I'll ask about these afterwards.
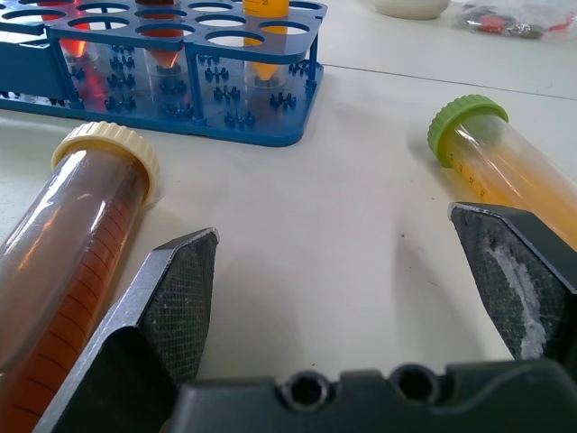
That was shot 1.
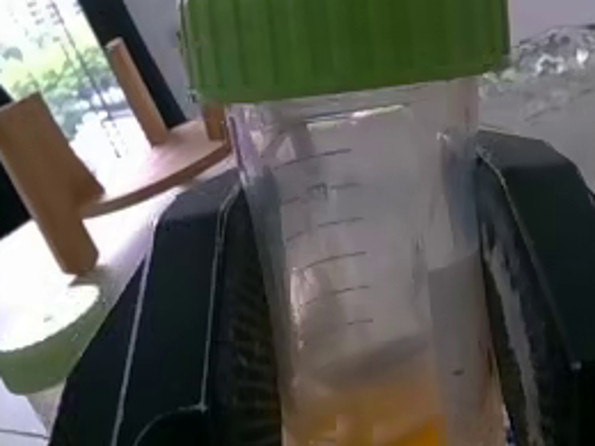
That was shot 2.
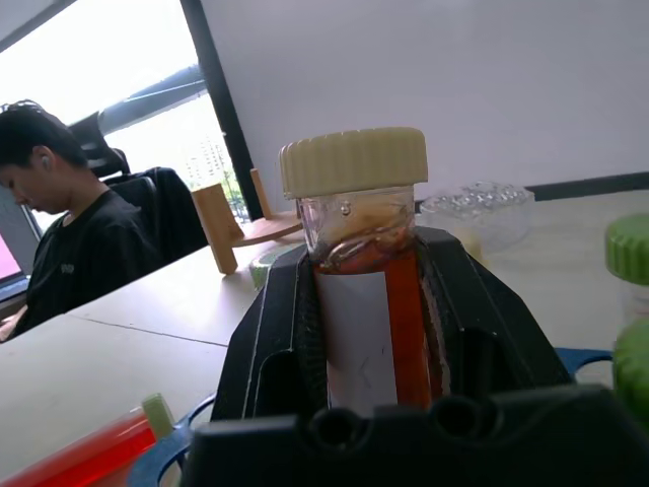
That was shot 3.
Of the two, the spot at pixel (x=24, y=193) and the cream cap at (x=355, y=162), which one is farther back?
The spot at pixel (x=24, y=193) is deeper.
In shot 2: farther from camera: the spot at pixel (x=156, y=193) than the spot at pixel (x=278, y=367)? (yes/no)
yes
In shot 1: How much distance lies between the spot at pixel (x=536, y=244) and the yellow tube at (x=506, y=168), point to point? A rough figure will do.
8 centimeters or so.
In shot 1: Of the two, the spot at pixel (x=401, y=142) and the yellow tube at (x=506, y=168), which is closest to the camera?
The yellow tube at (x=506, y=168) is closer to the camera.
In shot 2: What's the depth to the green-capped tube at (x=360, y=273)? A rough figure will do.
Close to 9 centimeters.
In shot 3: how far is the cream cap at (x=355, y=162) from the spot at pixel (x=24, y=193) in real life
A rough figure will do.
116 centimeters or so.
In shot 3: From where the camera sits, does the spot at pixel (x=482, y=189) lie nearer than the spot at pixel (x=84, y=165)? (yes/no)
yes
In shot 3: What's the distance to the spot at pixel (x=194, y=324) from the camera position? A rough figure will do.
The camera is 47 centimeters from the spot at pixel (x=194, y=324).
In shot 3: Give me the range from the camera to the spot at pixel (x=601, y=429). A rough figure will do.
Maybe 5 centimeters.
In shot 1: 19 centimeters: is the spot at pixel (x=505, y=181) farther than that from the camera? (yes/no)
no
